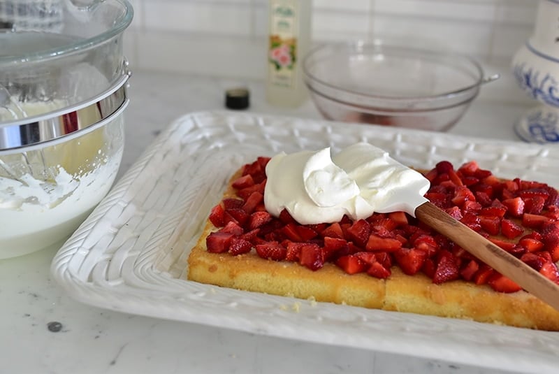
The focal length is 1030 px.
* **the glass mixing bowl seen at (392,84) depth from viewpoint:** 116.8 centimetres
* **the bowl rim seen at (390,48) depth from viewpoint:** 116.4 centimetres
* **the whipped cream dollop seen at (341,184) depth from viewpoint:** 85.7 centimetres
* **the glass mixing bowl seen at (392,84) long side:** 21.1 centimetres
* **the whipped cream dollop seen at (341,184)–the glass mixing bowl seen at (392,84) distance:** 34.0 centimetres
